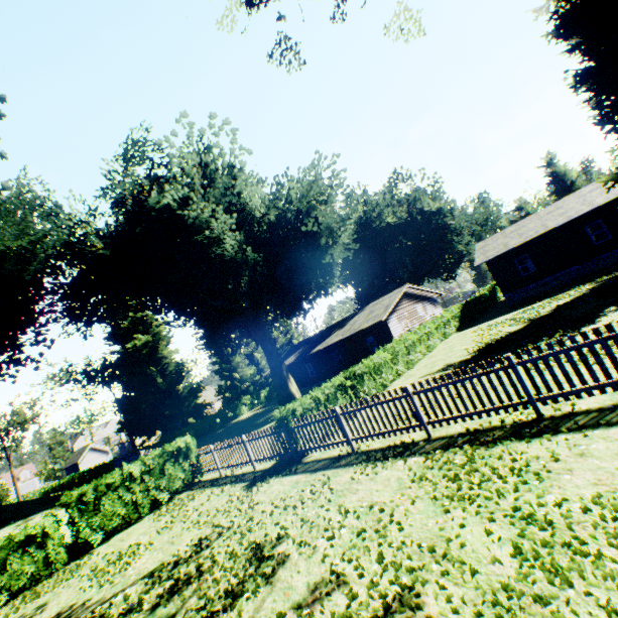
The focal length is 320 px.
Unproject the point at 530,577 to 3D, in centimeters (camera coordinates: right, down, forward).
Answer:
(235, 285, 348)

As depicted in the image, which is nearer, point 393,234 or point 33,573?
point 33,573

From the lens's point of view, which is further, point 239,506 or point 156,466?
point 156,466

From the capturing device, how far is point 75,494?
39.0 feet

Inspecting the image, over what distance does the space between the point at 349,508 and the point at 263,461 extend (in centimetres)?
674

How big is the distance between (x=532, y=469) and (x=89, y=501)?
47.6ft

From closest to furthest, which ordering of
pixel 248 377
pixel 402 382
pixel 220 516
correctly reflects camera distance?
1. pixel 220 516
2. pixel 402 382
3. pixel 248 377

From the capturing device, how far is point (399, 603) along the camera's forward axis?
149 inches

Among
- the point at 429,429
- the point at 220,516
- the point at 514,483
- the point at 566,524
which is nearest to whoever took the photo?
the point at 566,524

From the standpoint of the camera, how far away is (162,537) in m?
9.77

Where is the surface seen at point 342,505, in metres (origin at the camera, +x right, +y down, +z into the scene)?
(0.69, 4.10, 6.78)

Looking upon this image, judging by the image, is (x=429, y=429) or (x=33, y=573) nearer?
(x=429, y=429)

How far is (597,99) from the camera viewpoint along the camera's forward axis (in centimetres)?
2184

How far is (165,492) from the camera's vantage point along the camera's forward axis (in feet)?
44.8

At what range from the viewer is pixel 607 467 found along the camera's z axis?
4.56m

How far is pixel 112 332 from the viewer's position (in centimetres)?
4586

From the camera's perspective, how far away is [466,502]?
16.9ft

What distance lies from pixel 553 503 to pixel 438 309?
32.9m

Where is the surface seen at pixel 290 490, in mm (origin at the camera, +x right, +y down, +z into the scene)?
(-508, 4996, 8938)

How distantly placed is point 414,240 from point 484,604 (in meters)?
46.8

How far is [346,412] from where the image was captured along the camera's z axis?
980 centimetres

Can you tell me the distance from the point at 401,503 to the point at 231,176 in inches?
1015

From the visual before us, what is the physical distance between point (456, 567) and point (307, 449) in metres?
7.34
